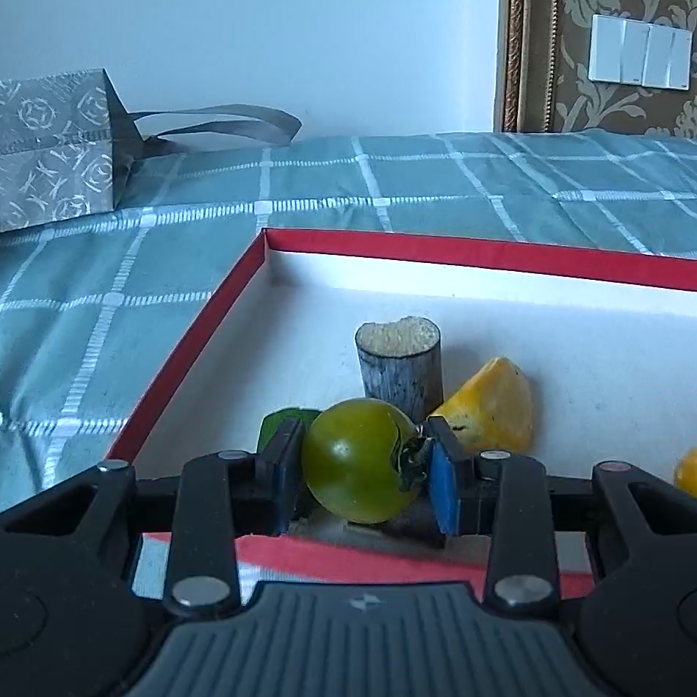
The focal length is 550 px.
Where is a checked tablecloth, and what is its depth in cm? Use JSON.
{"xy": [23, 352], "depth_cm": 26.8}
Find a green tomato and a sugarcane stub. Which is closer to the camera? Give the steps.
Green tomato: pixel (358, 457), depth ≈ 12.8 cm
Sugarcane stub: pixel (397, 366), depth ≈ 21.5 cm
Depths: 12.8 < 21.5
Closer to the camera: green tomato
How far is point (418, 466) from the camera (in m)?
0.130
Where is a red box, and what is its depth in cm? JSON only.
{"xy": [509, 252], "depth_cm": 29.7}
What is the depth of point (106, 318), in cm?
29.9
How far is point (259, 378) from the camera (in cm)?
25.6
